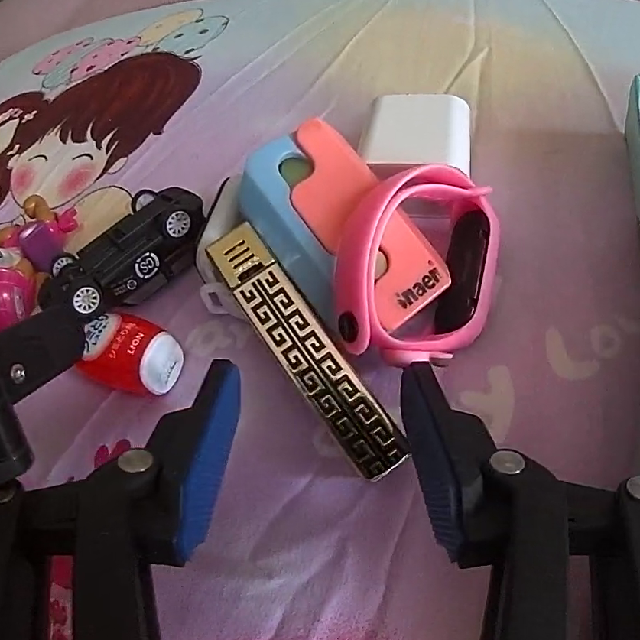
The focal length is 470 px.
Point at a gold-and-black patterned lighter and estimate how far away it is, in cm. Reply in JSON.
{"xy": [368, 436], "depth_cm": 11.5}
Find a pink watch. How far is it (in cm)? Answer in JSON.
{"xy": [444, 183], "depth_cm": 14.3}
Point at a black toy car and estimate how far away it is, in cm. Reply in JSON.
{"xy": [147, 249], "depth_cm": 16.2}
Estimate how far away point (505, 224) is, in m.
0.159
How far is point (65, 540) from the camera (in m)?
0.062
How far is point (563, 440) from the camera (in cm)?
11.2
